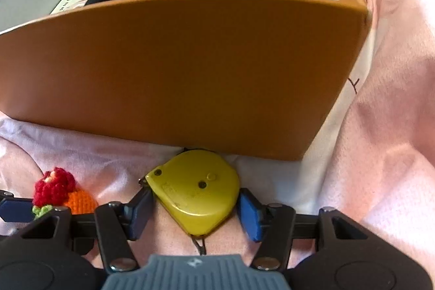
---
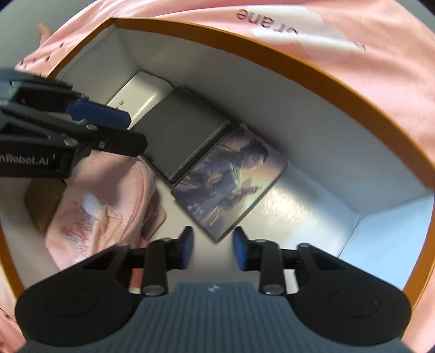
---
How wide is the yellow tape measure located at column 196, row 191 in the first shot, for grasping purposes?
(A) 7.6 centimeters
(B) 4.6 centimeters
B
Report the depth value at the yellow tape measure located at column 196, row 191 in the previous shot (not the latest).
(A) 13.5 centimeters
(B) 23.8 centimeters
A
